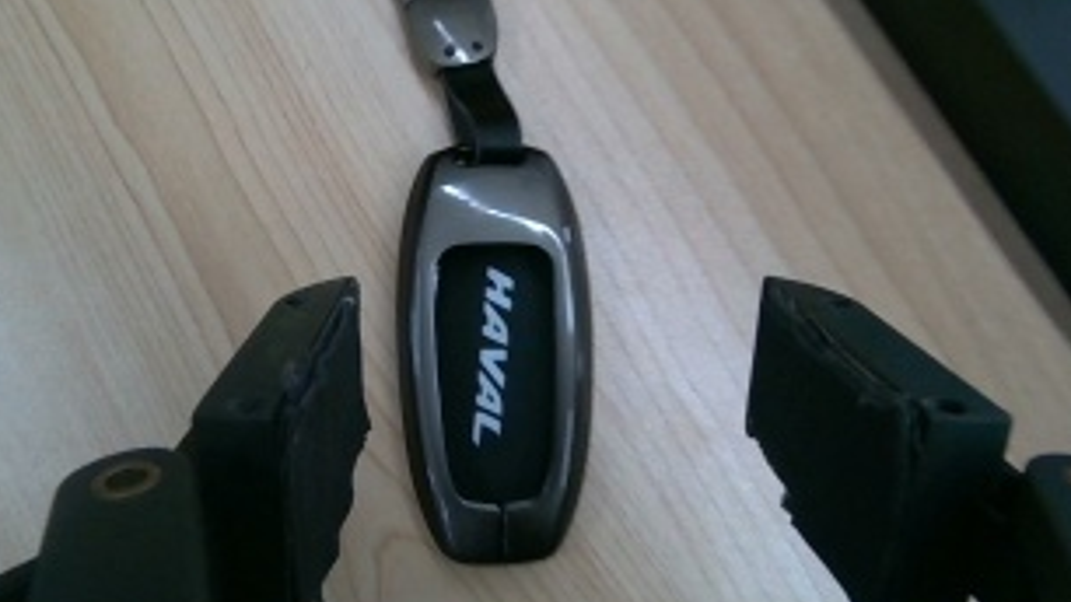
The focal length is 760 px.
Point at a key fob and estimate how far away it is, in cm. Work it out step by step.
Position in the image: (495, 302)
Endpoints: (495, 166), (495, 561)
Size in pixels = 561 − 166 = 395 px
Real size ≈ 8.3 cm
Distance from the camera = focal length × real size ÷ size in pixels = 760 × 8.3 ÷ 395 = 16.0 cm
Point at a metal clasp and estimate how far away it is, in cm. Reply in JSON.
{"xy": [449, 12], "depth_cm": 18.1}
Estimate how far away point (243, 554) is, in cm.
7.1
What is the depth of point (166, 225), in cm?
17.8
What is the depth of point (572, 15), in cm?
19.0
